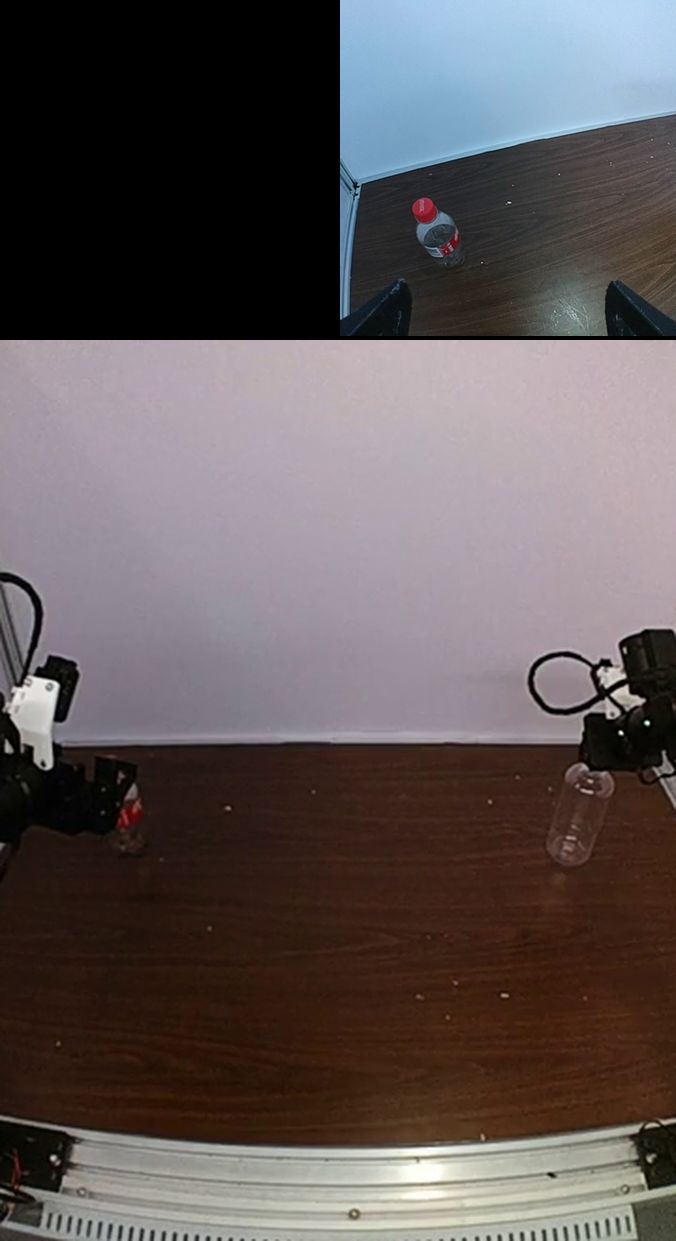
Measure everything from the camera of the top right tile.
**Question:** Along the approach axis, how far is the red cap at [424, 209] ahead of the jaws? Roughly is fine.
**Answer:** 18 centimetres

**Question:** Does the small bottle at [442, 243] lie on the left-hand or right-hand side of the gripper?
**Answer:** left

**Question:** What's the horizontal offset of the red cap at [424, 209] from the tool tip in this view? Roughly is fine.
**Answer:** left by 11 centimetres

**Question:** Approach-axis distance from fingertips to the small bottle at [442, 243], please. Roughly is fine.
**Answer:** 19 centimetres

